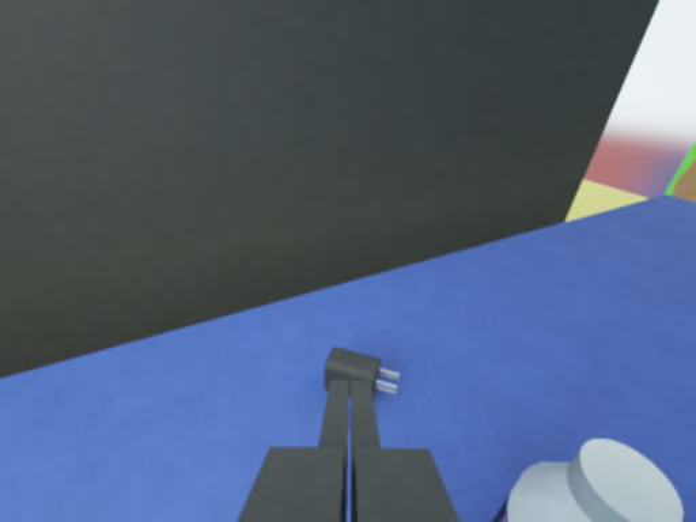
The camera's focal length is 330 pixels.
What's the forward offset of the charger from the fingertips along the tool axis? -> Close to 12.1 centimetres.
What's the planar correction from the current tool axis to pixel column 519, row 457? -> Shift 12.9 centimetres to the right and 8.7 centimetres down.
Quick one: gripper-relative move to pixel column 121, row 403, all three components? -> 19.1 centimetres to the left, 5.6 centimetres down and 12.5 centimetres forward in the gripper frame.
The gripper needs to line up with the charger; what side-to-side move does that take? -> My estimate is 0.5 centimetres to the right.
What is the fingertip distance to pixel column 64, row 370? -> 30.2 centimetres in a straight line.
How far forward must the end effector still travel before its fingertips draw even with pixel column 519, row 457? -> Estimated 10.5 centimetres.
